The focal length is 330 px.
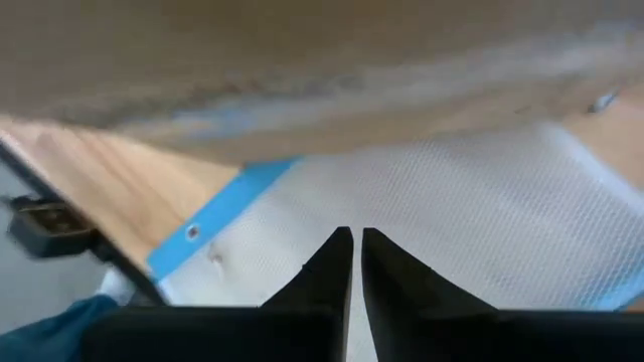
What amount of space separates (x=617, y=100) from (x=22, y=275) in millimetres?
1799

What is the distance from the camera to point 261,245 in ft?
0.915

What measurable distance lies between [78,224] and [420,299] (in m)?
0.354

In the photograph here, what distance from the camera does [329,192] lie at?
268 mm

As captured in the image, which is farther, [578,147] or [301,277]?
[578,147]

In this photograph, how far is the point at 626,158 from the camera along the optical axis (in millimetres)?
218

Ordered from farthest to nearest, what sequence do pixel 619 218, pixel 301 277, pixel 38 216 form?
pixel 38 216, pixel 619 218, pixel 301 277

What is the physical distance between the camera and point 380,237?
0.095 m

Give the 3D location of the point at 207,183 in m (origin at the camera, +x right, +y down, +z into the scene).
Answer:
(-0.106, 0.000, 0.297)

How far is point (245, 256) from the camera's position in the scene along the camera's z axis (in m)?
0.281

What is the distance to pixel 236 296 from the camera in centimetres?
28.0

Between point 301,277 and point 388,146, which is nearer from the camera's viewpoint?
point 301,277

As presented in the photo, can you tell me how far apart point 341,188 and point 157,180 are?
179 millimetres

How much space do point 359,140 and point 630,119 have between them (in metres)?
0.184

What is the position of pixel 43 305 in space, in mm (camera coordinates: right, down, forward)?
(-1076, 468, 1241)

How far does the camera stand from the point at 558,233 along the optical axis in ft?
0.736

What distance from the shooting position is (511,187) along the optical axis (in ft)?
0.768

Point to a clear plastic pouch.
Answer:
(454,217)
